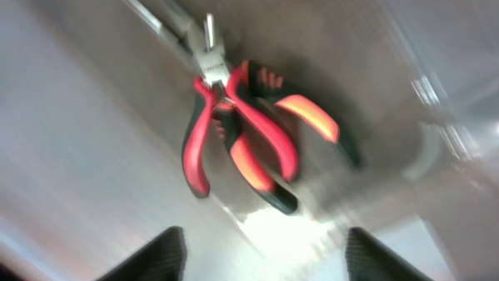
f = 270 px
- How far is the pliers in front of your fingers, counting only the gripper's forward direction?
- 7.6 centimetres
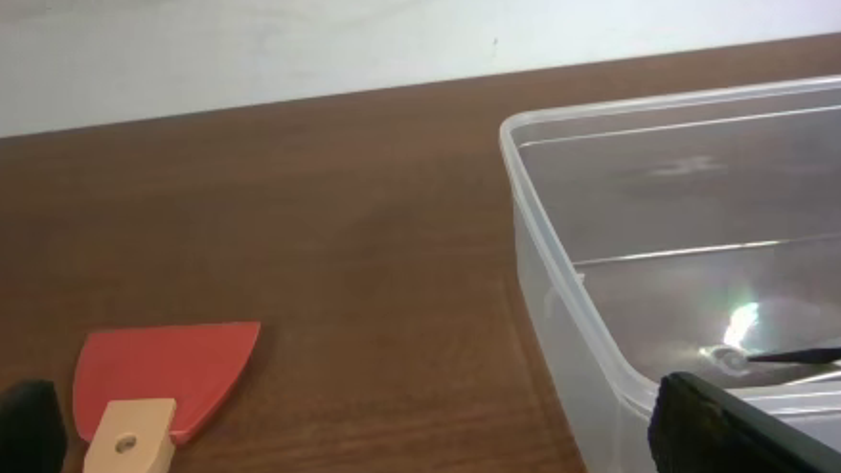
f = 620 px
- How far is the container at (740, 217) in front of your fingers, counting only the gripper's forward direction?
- 23.9 centimetres
